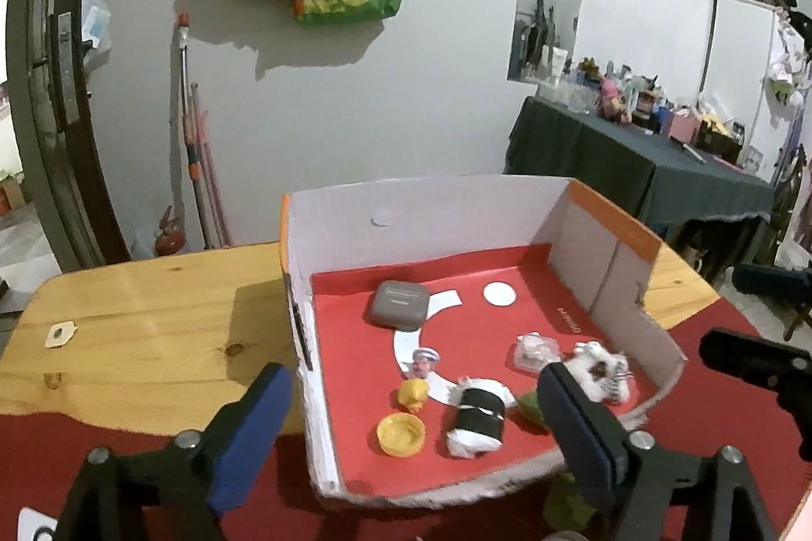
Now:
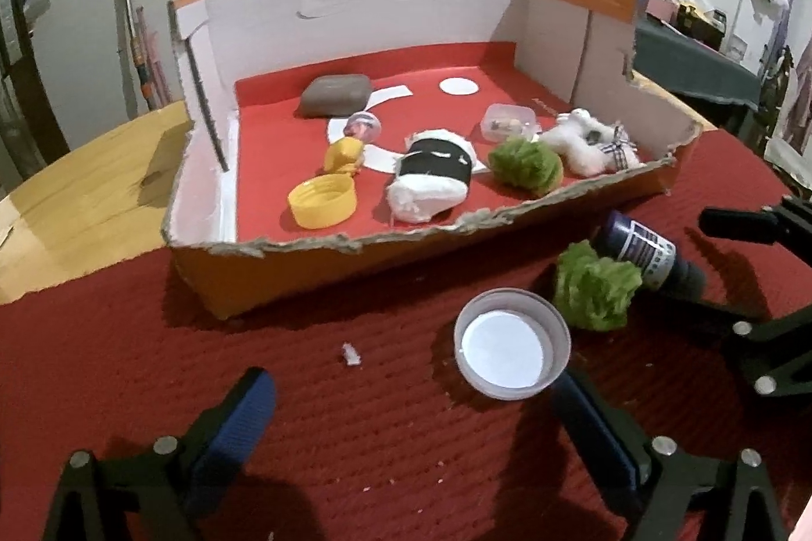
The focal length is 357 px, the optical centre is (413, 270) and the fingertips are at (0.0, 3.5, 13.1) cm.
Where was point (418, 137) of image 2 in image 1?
[469, 384]
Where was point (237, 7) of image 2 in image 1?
[319, 209]
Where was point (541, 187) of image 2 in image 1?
[550, 428]
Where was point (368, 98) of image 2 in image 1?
[427, 313]
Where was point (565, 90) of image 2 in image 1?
[586, 300]
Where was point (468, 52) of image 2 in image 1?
[510, 255]
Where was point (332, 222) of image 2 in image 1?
[409, 454]
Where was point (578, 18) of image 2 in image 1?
[606, 240]
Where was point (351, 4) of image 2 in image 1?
[417, 216]
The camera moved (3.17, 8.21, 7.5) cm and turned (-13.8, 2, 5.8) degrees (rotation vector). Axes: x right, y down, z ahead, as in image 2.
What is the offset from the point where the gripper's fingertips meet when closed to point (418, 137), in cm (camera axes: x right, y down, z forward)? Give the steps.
Match in image 1: (469, 384)
Lens distortion: too large to triangulate
Depth ≈ 16.7 cm
Right of the camera ≈ 0.2 cm
Down from the camera ≈ -6.6 cm
Offset = (right, down, depth) - fingertips = (0.2, -6.6, 16.7) - (0.0, 3.5, 13.1) = (0.2, -10.1, 3.6) cm
Is that point where the fingertips would close? no
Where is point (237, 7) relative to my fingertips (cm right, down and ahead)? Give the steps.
Match in image 1: (319, 209)
Lens distortion: too large to triangulate
Depth ≈ 17.5 cm
Right of the camera ≈ -12.3 cm
Down from the camera ≈ -18.3 cm
Offset = (right, down, depth) - fingertips = (-12.3, -18.3, 17.5) - (0.0, 3.5, 13.1) = (-12.3, -21.8, 4.4) cm
Is that point where the fingertips would close? no
